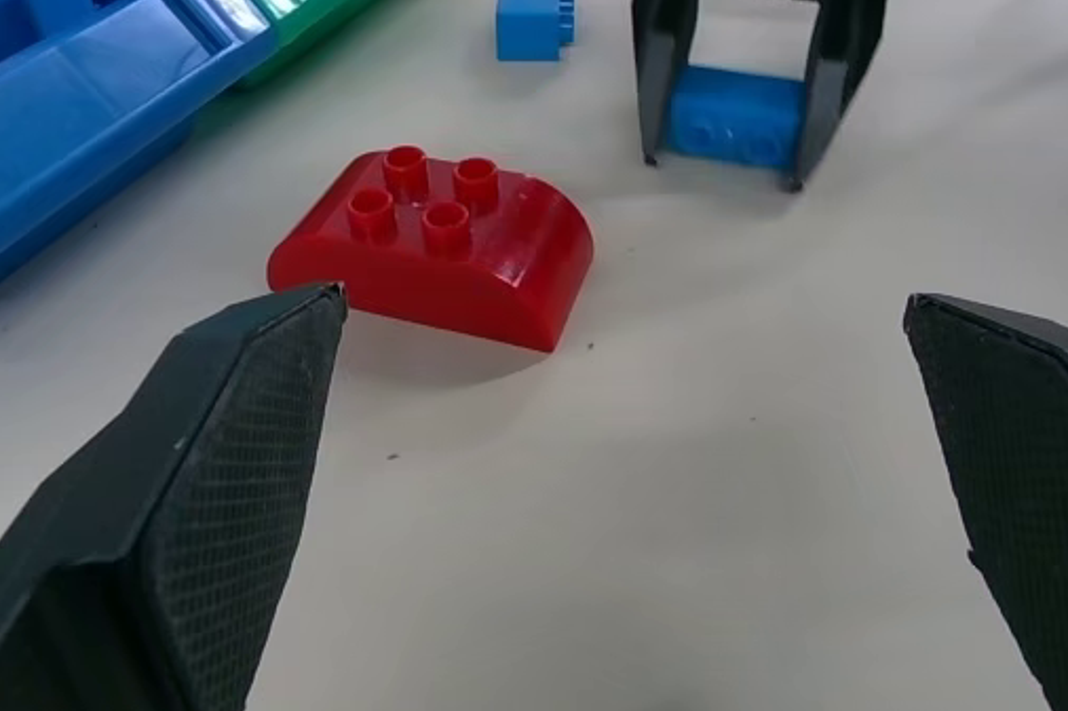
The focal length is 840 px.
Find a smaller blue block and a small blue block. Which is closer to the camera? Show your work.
Smaller blue block: pixel (731, 114), depth ≈ 19.9 cm
Small blue block: pixel (535, 13), depth ≈ 23.8 cm
Depths: 19.9 < 23.8
Answer: smaller blue block
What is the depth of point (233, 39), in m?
0.185
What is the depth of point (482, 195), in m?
0.161
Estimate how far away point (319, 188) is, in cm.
19.9
